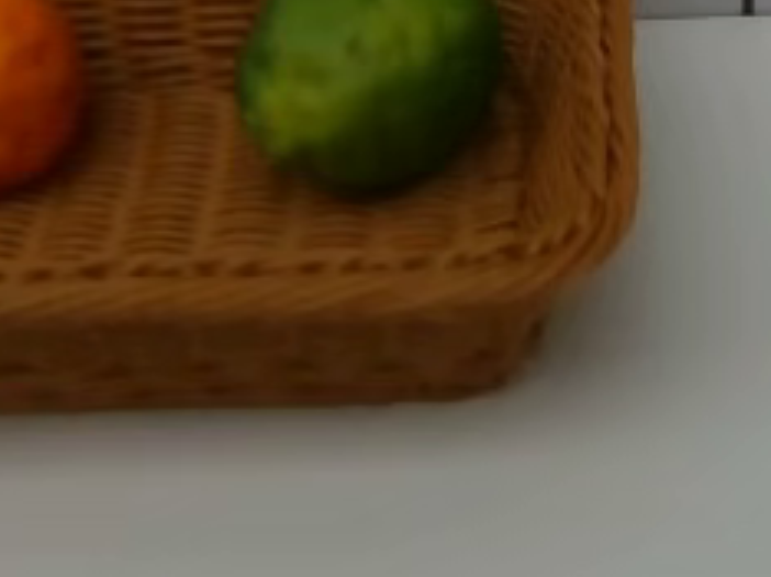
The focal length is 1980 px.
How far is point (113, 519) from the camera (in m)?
0.525
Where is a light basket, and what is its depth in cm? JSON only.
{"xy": [100, 344], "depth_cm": 51.5}
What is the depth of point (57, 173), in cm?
60.8
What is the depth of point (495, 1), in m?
0.639
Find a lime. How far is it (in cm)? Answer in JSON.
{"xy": [370, 54], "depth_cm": 55.9}
